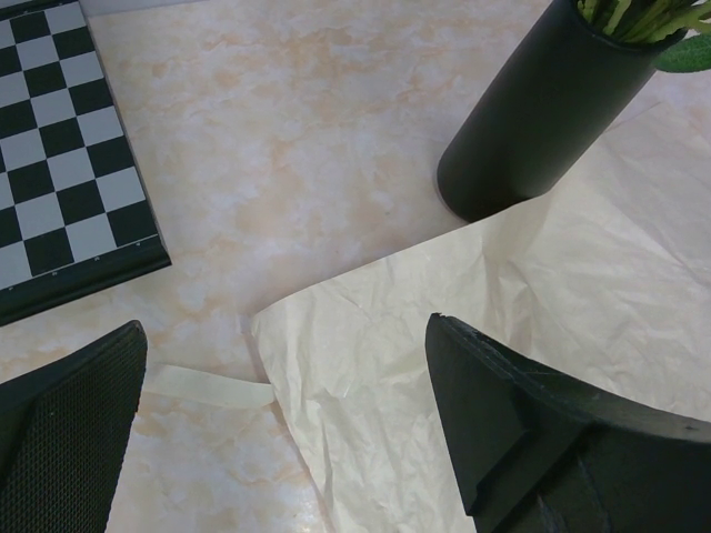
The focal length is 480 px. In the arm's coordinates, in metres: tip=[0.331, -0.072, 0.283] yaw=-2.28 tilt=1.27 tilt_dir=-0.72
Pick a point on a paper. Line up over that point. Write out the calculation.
Paper: at (603, 277)
Where the gripper would land: (286, 416)
Offset right in the picture ≈ 0.294 m
Offset up in the picture ≈ 0.124 m
Picture right, in the arm's axes = (cos(yaw), sin(yaw)) = (cos(-2.28), sin(-2.28)) = (-0.651, -0.759)
Picture up, in the arm's axes = (-sin(yaw), cos(yaw)) = (0.759, -0.651)
Move = offset right * picture right + offset up * picture up = 0.294 * (-0.651, -0.759) + 0.124 * (0.759, -0.651) = (-0.097, -0.304) m
New position = tip + move = (0.331, -0.072) + (-0.097, -0.304) = (0.234, -0.376) m
Distance to move = sqrt((-0.097)^2 + (-0.304)^2) = 0.319 m
Lined up to begin with (within 0.02 m)? 0.319 >= 0.02, so no
